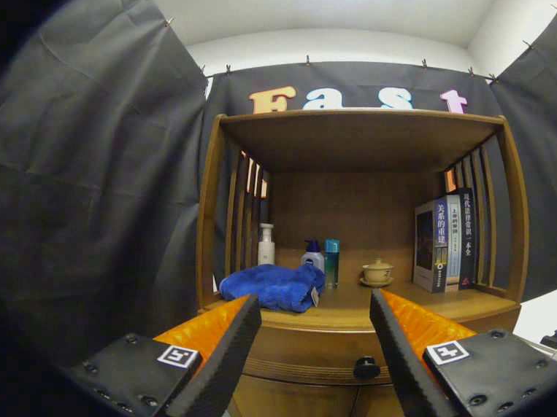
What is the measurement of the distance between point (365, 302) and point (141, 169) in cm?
96.0

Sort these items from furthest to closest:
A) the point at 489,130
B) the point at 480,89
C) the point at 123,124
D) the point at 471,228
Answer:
the point at 480,89 → the point at 123,124 → the point at 471,228 → the point at 489,130

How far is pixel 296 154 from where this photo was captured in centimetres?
57.6

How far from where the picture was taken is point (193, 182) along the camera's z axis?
118.4 centimetres

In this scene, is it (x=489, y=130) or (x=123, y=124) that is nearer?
(x=489, y=130)

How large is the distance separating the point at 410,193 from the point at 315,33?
6.450ft

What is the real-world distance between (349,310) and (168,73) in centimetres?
138.1

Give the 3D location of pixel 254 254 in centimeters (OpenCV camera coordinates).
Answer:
(-6.3, 13.1, 59.4)

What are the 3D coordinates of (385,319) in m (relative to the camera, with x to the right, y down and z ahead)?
(0.052, 0.067, 0.101)

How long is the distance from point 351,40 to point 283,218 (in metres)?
1.89

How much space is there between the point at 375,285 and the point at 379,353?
11.27 inches

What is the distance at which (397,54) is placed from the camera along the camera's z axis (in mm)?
1338

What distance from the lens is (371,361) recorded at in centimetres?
26.9

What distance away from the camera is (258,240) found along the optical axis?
625mm

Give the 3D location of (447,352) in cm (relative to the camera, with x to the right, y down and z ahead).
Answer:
(5.6, 6.1, 5.3)

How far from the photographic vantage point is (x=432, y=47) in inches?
50.67

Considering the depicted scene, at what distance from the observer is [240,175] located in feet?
1.74

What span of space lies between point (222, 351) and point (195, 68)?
5.403 feet

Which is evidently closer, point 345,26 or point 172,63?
point 172,63

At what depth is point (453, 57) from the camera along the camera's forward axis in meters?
1.22

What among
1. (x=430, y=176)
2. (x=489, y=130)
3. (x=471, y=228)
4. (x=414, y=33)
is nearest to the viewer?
(x=489, y=130)

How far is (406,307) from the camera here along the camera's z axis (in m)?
0.11
